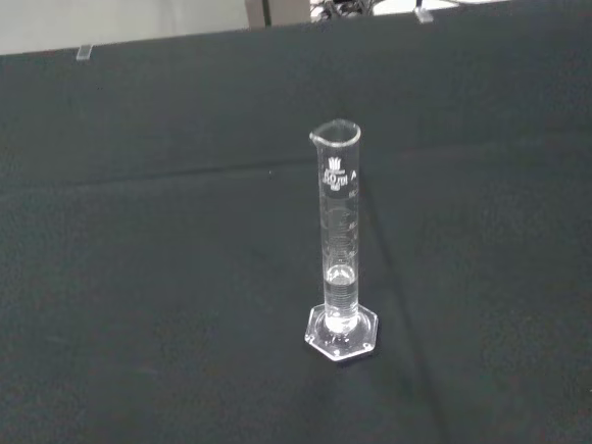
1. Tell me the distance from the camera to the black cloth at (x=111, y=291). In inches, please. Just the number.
22.1
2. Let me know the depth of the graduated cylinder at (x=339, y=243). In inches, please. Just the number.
16.9
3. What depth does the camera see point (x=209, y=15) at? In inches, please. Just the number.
75.9
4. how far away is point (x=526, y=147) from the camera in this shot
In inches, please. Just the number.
27.0
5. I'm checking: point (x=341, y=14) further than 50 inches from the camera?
Yes.
